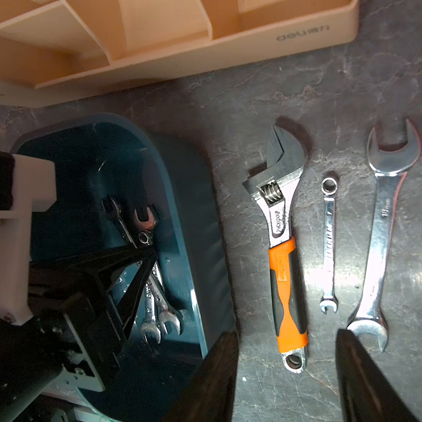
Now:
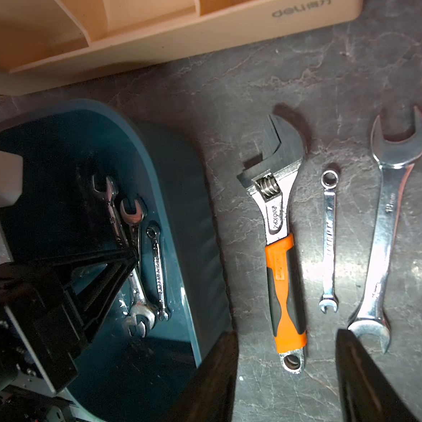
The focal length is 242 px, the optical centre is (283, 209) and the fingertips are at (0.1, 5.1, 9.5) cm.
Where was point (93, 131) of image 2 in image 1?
[109, 142]
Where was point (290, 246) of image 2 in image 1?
[292, 249]
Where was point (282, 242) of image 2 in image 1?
[285, 245]
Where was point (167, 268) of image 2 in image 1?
[175, 272]
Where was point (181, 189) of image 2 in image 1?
[192, 195]
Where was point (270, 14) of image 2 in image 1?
[274, 38]
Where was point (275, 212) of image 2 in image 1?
[278, 217]
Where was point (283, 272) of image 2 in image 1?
[285, 274]
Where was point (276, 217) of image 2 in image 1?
[279, 221]
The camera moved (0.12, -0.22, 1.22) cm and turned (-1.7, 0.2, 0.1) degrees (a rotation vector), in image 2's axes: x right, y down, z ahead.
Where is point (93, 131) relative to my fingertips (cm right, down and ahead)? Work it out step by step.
Match in image 1: (109, 142)
Lens distortion: small
Without the rotation = (109, 142) rotated by (1.7, -0.2, -0.1) degrees = (106, 134)
Parallax in x = 106 − 93 = 13 px
Pixels from centre = 106 − 283 = -177 px
Depth = (focal length × move right − pixels from centre × move ahead) / parallax = (242 × 0.12 − (-177) × 1.22) / 13 = (29.04 − (-215.94)) / 13 = 244.98 / 13 = 18.8 cm
Right of the camera ≈ -14.8 cm
Down from the camera ≈ -5.6 cm
From the fingertips = (right, down, depth) − fingertips = (-14.8, -5.6, 18.8) − (0.1, 5.1, 9.5) = (-14.9, -10.7, 9.3) cm
If I closed now, would that point be between the fingertips? no
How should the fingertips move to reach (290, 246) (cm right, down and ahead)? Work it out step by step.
Match in image 1: (292, 249)
Lens distortion: small
Without the rotation = (292, 249) rotated by (1.7, -0.2, -0.1) degrees = (291, 242)
Parallax in y = 242 − 246 = -4 px, too small to triangulate
Depth by eye ≈ 18.7 cm
Right of the camera ≈ 0.5 cm
Down from the camera ≈ 2.7 cm
From the fingertips = (right, down, depth) − fingertips = (0.5, 2.7, 18.7) − (0.1, 5.1, 9.5) = (0.4, -2.4, 9.2) cm
If I closed now, would that point be between the fingertips? no
